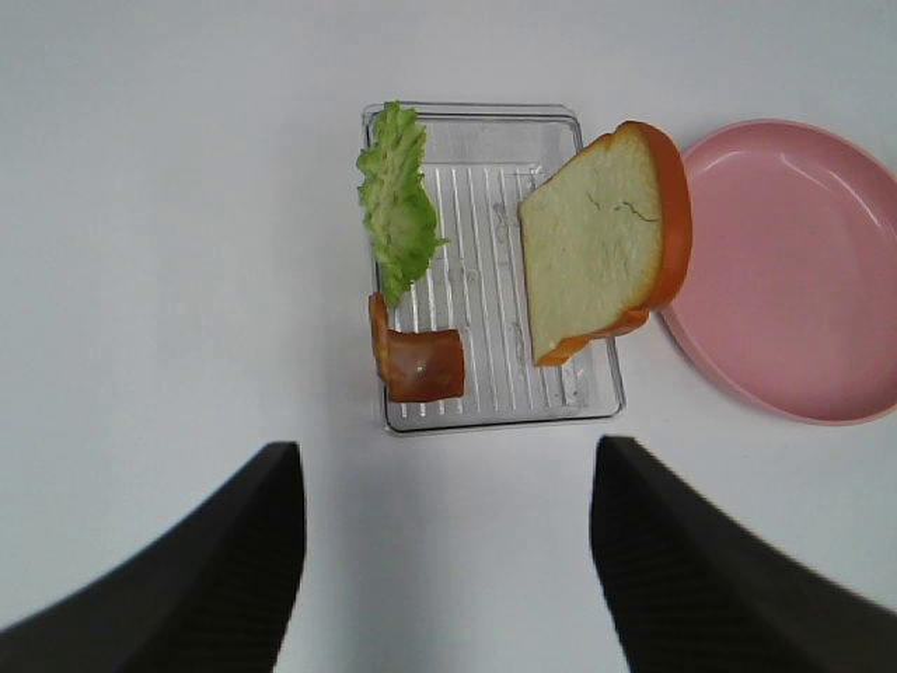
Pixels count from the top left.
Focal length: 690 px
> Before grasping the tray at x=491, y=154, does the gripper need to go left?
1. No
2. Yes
1
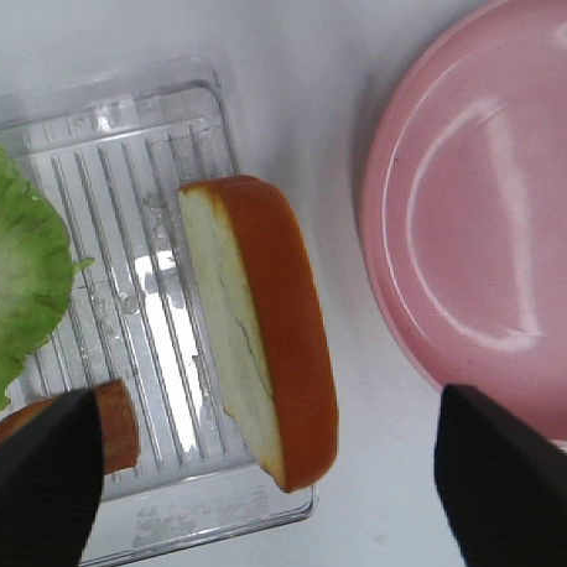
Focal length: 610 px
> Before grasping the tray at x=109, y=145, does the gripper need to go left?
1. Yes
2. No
1
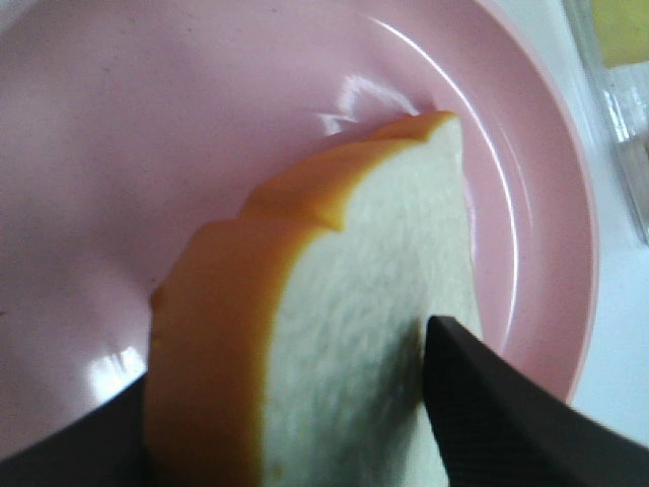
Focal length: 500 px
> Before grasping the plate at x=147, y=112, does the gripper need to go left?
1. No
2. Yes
2
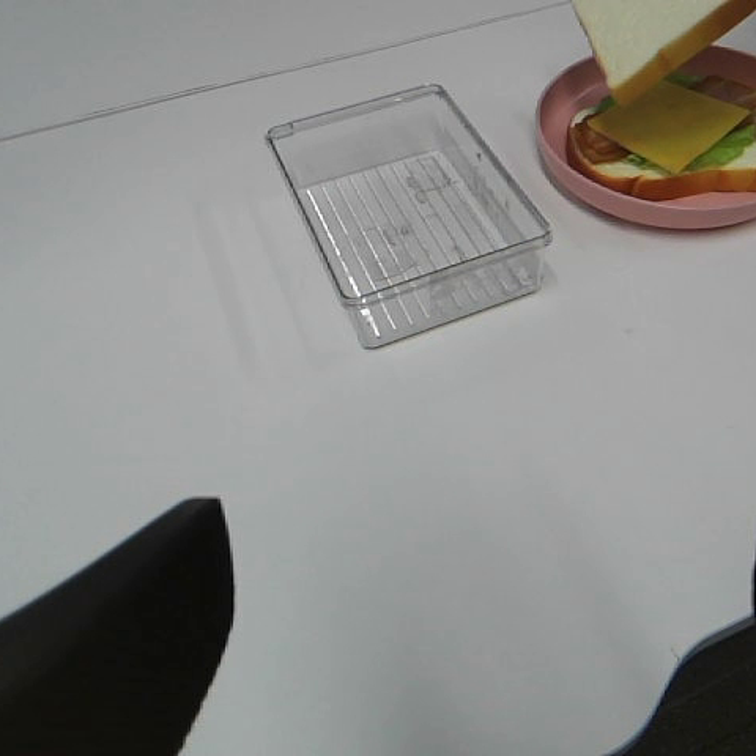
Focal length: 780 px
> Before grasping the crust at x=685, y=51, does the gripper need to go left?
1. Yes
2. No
2
